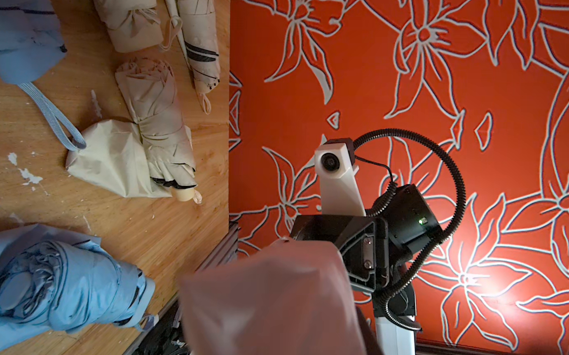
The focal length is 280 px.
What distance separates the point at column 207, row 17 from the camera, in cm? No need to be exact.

Depth: 42 centimeters.

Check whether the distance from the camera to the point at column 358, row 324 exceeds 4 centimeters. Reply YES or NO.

YES

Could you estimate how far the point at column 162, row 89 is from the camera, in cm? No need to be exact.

Depth: 31 centimeters.

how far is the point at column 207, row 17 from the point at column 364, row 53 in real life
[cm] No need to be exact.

They're about 40 centimeters apart.

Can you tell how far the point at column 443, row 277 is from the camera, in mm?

It's about 736 millimeters away.

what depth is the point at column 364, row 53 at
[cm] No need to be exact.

Approximately 66 centimeters.

